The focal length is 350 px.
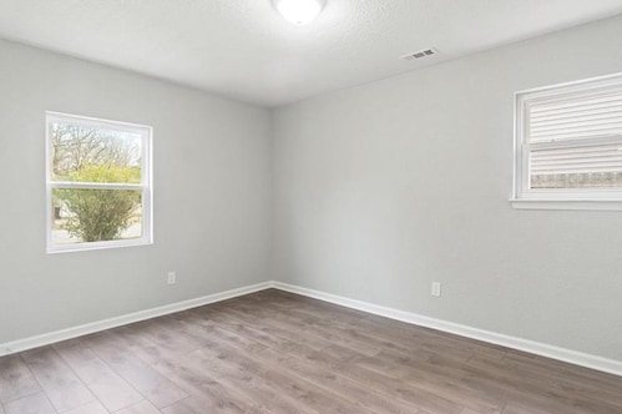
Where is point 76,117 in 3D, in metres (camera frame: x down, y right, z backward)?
(-0.82, -2.15, -3.28)

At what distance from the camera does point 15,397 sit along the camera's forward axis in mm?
2248

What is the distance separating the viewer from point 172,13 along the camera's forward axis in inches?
97.6

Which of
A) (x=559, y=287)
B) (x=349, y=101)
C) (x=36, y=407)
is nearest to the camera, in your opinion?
(x=36, y=407)

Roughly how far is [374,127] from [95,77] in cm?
280

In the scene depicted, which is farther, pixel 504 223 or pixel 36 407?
pixel 504 223

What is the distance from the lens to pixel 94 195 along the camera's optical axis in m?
3.46

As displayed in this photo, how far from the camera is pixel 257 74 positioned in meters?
3.66

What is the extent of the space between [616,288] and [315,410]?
89.5 inches

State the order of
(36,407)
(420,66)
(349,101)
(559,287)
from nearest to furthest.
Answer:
(36,407) → (559,287) → (420,66) → (349,101)

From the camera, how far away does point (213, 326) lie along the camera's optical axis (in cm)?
351

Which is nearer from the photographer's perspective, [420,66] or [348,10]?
[348,10]

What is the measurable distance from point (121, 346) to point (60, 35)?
2.56 meters

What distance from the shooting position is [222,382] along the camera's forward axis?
2422 mm

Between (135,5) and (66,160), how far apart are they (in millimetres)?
1656

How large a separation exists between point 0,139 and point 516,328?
4.47 m

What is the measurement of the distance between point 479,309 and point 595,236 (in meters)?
1.08

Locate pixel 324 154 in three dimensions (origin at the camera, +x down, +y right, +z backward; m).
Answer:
(-0.66, 0.18, -4.38)

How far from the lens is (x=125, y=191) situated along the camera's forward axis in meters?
3.68

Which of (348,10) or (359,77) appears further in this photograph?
(359,77)

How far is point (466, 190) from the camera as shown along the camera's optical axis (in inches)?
125

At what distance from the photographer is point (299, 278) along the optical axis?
4692mm

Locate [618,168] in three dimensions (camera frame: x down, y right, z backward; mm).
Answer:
(-276, 2240, -2504)
